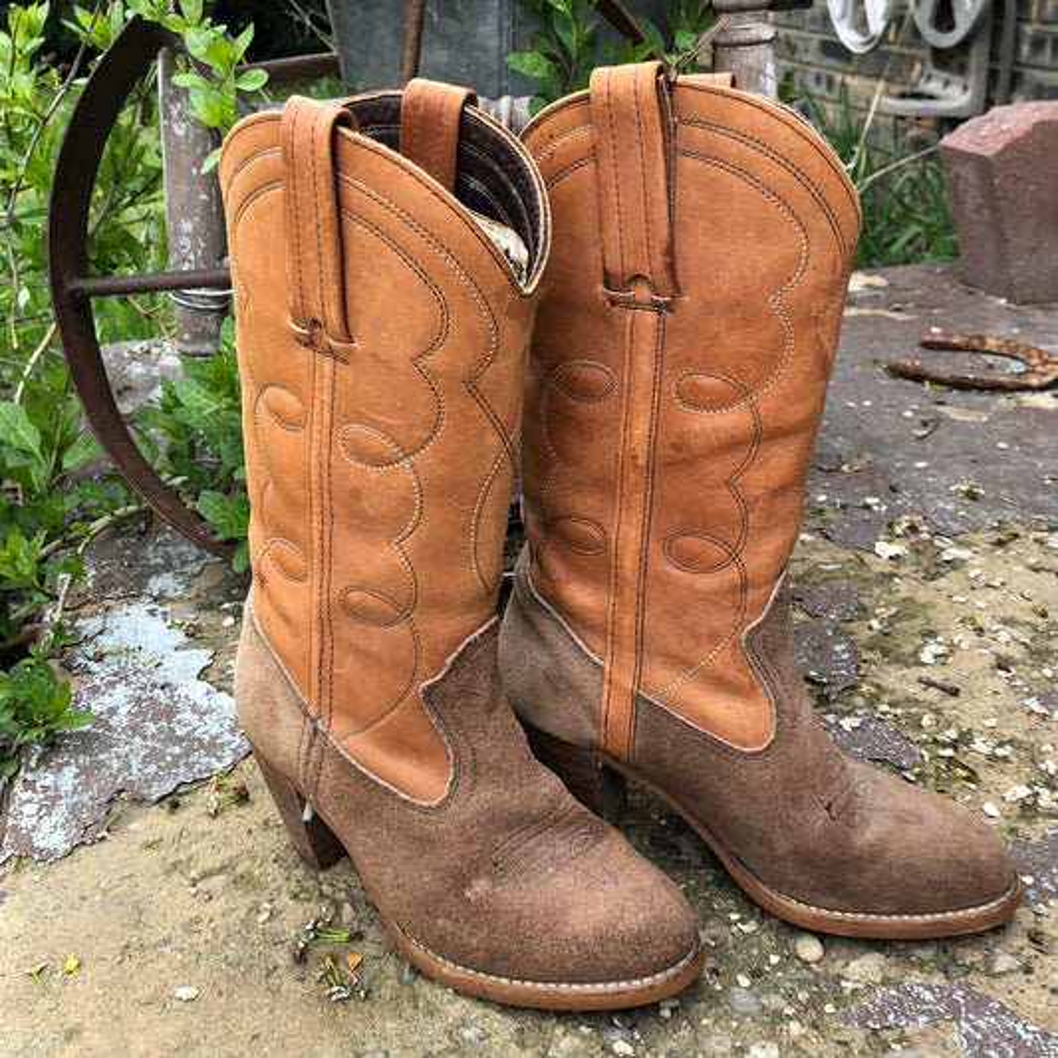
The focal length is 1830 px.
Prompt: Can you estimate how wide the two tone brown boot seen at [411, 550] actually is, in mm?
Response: The two tone brown boot seen at [411, 550]: about 106 mm.

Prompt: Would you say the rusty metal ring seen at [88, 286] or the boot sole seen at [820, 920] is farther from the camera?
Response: The rusty metal ring lies farther out.

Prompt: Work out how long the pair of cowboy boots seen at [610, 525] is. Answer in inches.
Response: I'd put the pair of cowboy boots seen at [610, 525] at 15.0 in.

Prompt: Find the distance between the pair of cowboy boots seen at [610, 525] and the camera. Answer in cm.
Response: Its depth is about 78.8 cm.

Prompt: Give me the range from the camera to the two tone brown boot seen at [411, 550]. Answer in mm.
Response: 730 mm, roughly.

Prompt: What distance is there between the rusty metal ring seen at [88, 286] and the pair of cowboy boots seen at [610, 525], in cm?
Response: Estimated: 38.5 cm.

